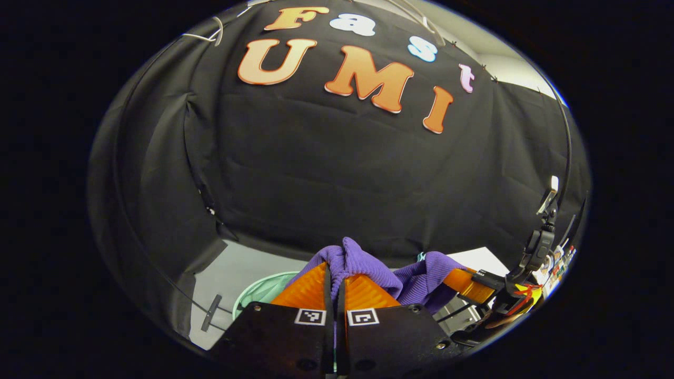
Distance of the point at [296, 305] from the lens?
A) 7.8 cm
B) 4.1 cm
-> A
